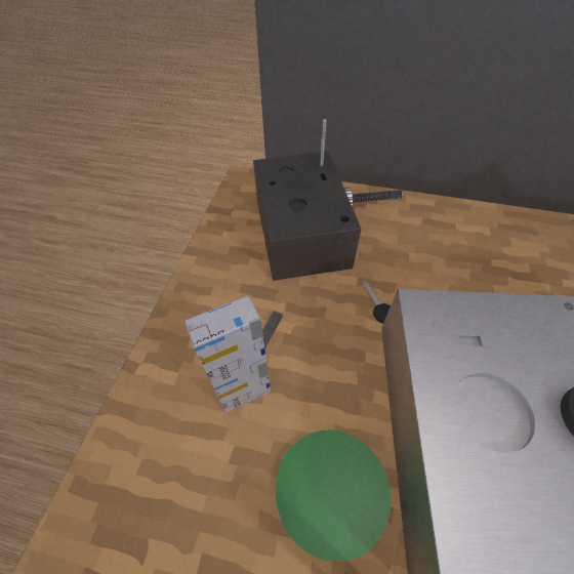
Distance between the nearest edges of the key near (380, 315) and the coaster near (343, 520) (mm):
119
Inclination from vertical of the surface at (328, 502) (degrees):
90
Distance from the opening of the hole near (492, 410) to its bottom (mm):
6
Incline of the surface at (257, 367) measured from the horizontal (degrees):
90
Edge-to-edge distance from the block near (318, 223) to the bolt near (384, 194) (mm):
14
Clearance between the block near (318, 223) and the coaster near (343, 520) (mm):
168
